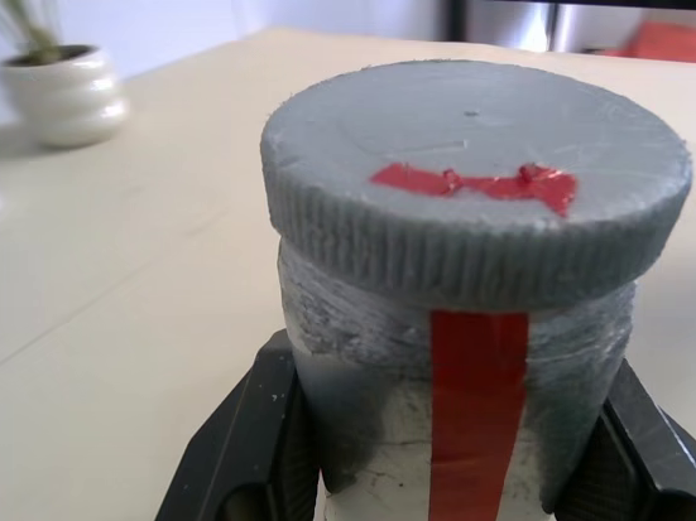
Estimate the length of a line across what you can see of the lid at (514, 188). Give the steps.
True size ≈ 4.7 cm
Endpoints: (264, 172), (683, 199)
Size in pixels = √((683 − 264)² + (199 − 172)²) = 420 px
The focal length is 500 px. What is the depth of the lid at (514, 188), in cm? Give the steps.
Depth = focal length × true size / size in pixels = 500 × 4.7 / 420 = 5.6 cm
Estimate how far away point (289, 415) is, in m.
0.065
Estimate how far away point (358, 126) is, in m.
0.061
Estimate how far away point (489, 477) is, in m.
0.062
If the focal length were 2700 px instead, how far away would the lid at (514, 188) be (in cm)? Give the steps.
Depth = focal length × true size / size in pixels = 2700 × 4.7 / 420 = 30.2 cm
